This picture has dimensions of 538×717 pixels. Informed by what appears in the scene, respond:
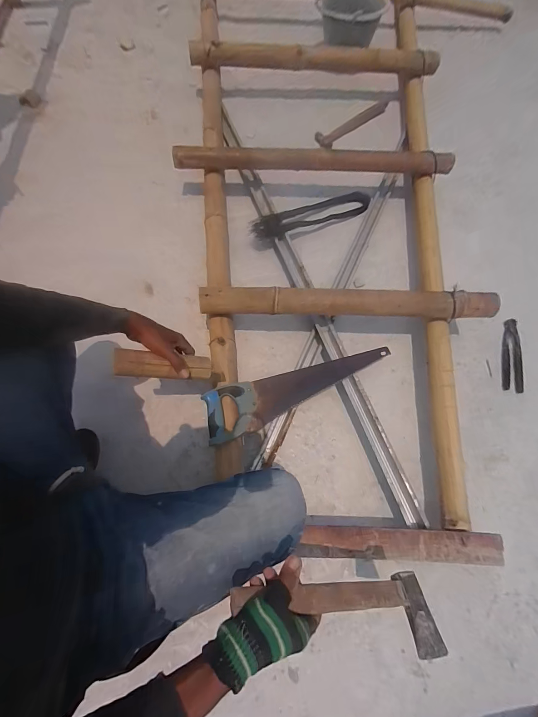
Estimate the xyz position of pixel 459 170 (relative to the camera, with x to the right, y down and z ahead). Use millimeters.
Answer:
(626, -607, 1150)

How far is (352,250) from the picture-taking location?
1.025m

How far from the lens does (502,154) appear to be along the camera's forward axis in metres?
1.242

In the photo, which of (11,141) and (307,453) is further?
(11,141)

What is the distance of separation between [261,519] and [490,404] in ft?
2.415

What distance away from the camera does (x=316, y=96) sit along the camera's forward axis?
4.429 ft

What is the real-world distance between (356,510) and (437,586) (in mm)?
217

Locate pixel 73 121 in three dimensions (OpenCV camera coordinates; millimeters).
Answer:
(-737, -867, 1232)

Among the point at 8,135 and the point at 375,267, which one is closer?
the point at 375,267

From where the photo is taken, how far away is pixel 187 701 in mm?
301

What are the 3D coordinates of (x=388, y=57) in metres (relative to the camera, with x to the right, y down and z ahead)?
(0.407, -1.020, 1.225)

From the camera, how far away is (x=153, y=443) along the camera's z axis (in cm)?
76.0

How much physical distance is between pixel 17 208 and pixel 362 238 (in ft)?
3.717

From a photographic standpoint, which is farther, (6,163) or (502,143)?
(502,143)

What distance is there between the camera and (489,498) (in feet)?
2.442

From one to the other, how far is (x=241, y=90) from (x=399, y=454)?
1.428 m

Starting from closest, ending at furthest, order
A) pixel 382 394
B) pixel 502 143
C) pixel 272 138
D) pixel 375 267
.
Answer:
pixel 382 394 → pixel 375 267 → pixel 502 143 → pixel 272 138

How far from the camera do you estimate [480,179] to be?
117.5 centimetres

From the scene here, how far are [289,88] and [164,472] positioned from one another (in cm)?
146.5

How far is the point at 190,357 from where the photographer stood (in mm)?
630

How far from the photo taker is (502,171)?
3.986 feet

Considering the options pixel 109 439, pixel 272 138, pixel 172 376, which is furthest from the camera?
pixel 272 138

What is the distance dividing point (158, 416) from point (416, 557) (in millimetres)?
658
